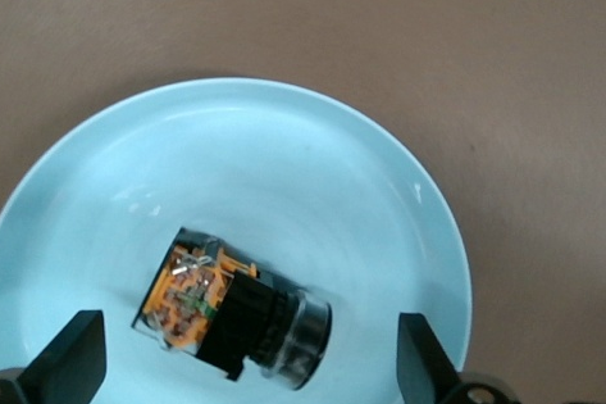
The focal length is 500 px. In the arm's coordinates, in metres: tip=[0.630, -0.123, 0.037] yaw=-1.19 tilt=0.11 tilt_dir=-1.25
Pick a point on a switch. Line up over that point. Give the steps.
Switch: pixel (232, 314)
Going straight down, the gripper lands at: (249, 324)
Offset right in the image ≈ -0.006 m
Offset up in the image ≈ 0.004 m
Image right, in the arm's axes = (cos(yaw), sin(yaw)) = (cos(-1.19), sin(-1.19)) = (0.372, -0.928)
Image up, in the arm's axes = (-sin(yaw), cos(yaw)) = (0.928, 0.372)
Move = offset right × image right + offset up × image up = -0.006 × (0.372, -0.928) + 0.004 × (0.928, 0.372) = (0.001, 0.007) m
New position = tip + move = (0.630, -0.123) + (0.001, 0.007) = (0.631, -0.116) m
Distance to move = √(0.001² + 0.007²) = 0.007 m
Already lined up (within 0.02 m)? 0.007 < 0.02, so yes
